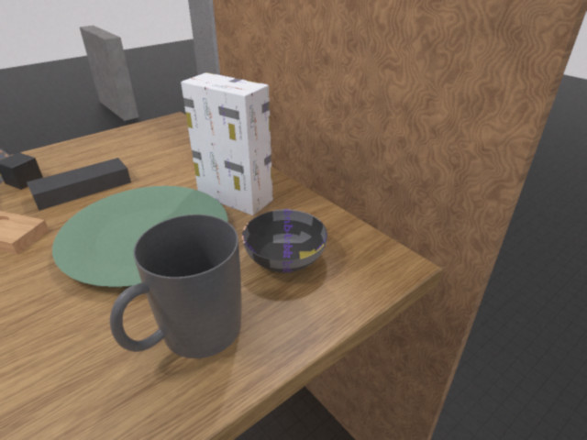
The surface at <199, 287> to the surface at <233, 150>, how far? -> Around 25.6 centimetres
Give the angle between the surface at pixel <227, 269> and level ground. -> Around 90 deg
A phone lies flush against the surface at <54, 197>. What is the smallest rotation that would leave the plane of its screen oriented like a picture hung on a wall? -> Around 0 deg
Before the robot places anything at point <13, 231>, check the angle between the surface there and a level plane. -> Around 0 deg
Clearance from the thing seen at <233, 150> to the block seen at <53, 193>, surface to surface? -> Around 12.3 centimetres
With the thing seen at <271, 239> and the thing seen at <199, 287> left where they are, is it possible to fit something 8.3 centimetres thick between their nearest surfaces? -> Nope
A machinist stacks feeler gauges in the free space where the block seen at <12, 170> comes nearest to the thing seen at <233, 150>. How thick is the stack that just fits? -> Around 26.9 centimetres
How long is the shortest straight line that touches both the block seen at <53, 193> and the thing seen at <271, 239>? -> Around 26.2 centimetres
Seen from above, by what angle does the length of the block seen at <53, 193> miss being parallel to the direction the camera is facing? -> Around 53 deg
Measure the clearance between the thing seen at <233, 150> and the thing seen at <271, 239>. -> Around 5.1 centimetres
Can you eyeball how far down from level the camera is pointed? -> Around 35 deg
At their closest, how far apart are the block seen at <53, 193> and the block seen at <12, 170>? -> Around 3.7 centimetres
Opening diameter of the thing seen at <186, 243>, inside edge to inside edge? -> Around 8.8 centimetres
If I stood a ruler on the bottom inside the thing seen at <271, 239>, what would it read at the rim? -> Around 3.4 centimetres
